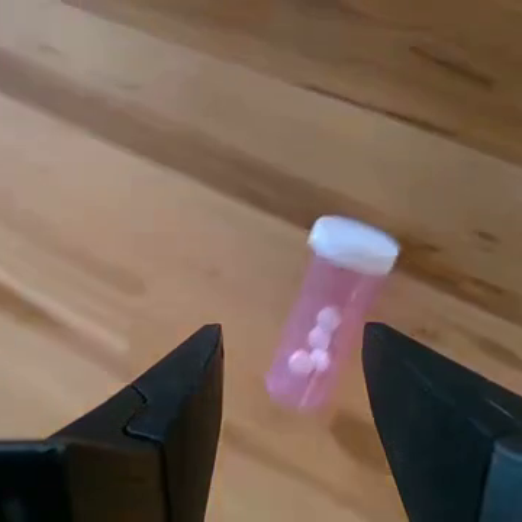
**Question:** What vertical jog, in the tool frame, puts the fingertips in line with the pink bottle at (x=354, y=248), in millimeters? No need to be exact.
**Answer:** Up: 6 mm.

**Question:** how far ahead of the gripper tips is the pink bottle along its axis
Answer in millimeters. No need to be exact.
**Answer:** Approx. 48 mm.

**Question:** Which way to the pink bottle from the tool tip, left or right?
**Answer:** Right.

